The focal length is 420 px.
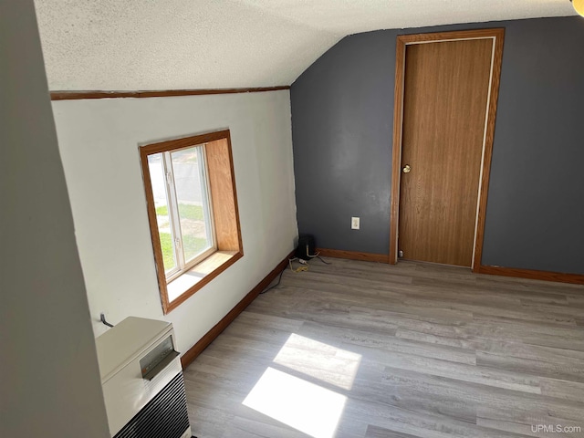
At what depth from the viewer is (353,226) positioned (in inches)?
156

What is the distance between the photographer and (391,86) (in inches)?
137

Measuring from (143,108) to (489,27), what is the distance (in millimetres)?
2550

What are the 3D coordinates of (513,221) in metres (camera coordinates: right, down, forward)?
(1.79, 0.02, 3.39)

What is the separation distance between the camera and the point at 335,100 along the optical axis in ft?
12.1

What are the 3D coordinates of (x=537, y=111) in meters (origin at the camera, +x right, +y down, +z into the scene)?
(1.83, -0.80, 3.12)

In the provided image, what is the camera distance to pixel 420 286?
3.47m

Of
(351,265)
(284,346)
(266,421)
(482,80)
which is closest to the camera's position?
(266,421)

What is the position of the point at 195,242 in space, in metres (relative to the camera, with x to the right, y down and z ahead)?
(-0.70, 0.17, 3.02)

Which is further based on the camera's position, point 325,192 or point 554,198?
point 325,192

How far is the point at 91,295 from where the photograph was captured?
190cm

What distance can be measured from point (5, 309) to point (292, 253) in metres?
3.68

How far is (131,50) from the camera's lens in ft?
5.73

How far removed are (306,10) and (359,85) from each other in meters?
1.43

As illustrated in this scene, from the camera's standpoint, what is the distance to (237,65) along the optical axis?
259cm

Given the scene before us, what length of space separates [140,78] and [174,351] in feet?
4.20

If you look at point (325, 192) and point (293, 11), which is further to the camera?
point (325, 192)

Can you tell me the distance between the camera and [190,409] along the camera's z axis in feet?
7.36

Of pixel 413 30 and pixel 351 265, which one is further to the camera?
pixel 351 265

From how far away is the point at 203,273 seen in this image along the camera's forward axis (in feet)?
9.21

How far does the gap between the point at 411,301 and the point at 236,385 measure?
1532 mm

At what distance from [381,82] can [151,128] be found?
81.3 inches

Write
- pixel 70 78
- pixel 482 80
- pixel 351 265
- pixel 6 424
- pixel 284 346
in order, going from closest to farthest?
pixel 6 424
pixel 70 78
pixel 284 346
pixel 482 80
pixel 351 265
